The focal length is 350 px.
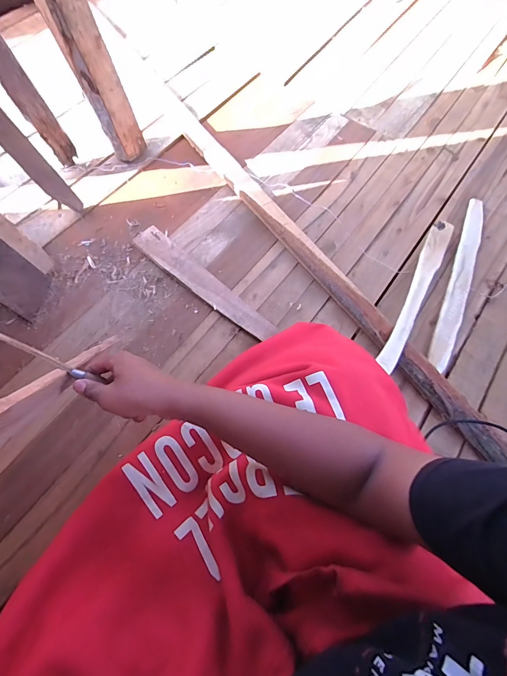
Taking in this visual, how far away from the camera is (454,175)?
0.903 m

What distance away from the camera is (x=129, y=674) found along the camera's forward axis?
344 millimetres

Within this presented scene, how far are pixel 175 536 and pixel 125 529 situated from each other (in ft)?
0.216

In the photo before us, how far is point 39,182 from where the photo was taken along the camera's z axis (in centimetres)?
74.0

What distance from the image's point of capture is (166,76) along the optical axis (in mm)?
1005

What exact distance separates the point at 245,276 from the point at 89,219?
398mm

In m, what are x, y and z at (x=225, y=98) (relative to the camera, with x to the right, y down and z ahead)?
(-0.078, -0.673, 0.993)

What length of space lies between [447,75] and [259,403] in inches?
48.22

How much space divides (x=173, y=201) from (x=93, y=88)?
266mm

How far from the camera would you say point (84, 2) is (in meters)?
0.650

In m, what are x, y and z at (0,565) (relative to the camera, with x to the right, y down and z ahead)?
(-0.362, 0.325, 0.506)

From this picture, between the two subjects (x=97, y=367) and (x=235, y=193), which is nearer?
(x=97, y=367)

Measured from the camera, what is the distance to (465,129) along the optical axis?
99.0cm

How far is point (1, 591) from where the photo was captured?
1.634 feet

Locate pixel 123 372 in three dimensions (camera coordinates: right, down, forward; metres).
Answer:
(-0.148, 0.039, 0.403)

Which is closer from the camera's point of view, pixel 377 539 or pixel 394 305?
pixel 377 539

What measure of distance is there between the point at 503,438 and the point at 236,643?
0.531 meters

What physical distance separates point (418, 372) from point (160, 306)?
521mm

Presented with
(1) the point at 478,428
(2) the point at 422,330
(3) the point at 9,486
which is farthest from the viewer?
(2) the point at 422,330

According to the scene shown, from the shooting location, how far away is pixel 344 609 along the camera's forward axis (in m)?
0.353

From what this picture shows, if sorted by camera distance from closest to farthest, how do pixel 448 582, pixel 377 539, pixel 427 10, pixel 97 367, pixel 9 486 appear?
pixel 448 582
pixel 377 539
pixel 97 367
pixel 9 486
pixel 427 10

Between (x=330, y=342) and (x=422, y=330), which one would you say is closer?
(x=330, y=342)

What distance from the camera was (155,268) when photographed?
2.524 feet
